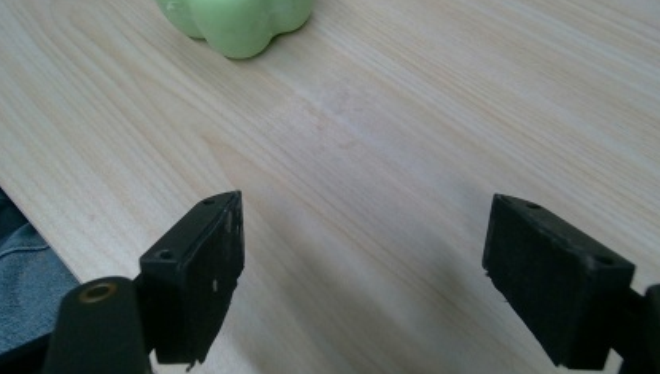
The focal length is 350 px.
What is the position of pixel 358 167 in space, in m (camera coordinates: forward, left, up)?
(0.133, -0.011, 0.007)

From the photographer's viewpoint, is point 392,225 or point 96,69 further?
point 96,69

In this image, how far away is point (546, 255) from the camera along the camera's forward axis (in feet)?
0.24

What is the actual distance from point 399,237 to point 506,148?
0.179 feet

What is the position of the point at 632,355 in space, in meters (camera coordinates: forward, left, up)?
(0.061, -0.053, -0.030)

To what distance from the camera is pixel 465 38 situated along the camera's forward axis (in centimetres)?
14.9

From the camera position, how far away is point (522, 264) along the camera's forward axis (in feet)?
0.26

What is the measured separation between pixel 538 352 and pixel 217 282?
102 mm

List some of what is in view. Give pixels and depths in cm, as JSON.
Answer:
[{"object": "green flower-shaped soap", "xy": [236, 19], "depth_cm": 12.6}]

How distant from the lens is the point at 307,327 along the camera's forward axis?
11.6cm

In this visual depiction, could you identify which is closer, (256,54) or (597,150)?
(597,150)

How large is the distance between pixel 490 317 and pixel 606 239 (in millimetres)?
50

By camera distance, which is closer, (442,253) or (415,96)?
(442,253)

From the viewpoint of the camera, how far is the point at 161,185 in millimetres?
135

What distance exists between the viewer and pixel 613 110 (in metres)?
0.14

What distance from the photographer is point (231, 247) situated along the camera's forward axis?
0.278 feet

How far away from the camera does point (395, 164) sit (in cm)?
13.2

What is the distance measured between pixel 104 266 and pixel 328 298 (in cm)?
8.3
